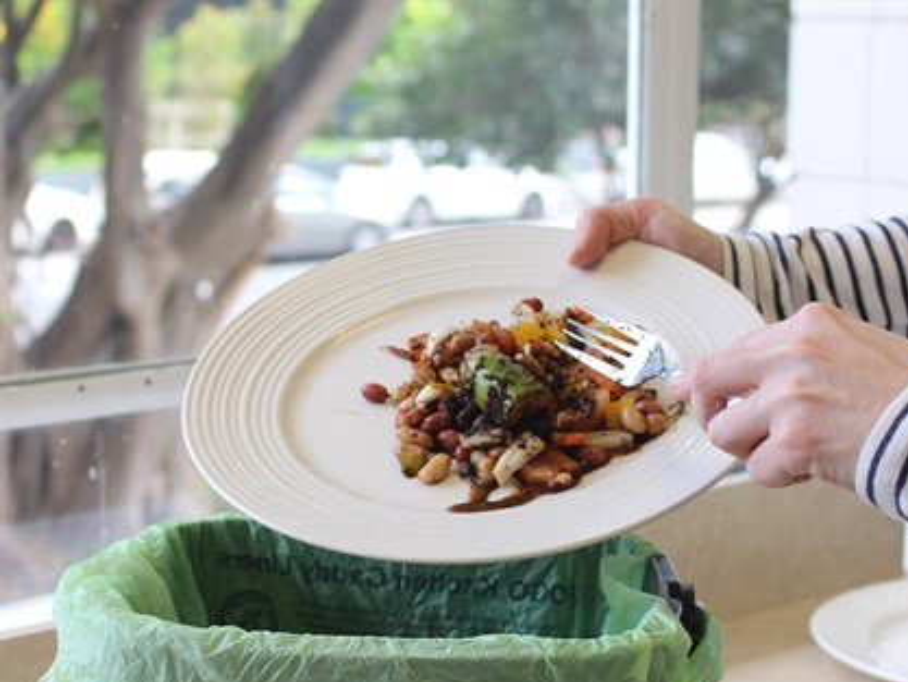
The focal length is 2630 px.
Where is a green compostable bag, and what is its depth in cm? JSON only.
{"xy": [358, 639], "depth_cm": 104.2}
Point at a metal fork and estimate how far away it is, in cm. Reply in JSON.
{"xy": [617, 349], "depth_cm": 120.9}
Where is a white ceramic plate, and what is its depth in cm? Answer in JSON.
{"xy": [345, 443], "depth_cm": 118.4}
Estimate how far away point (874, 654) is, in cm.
155.8
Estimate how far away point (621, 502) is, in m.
1.122
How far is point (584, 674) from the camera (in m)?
1.041
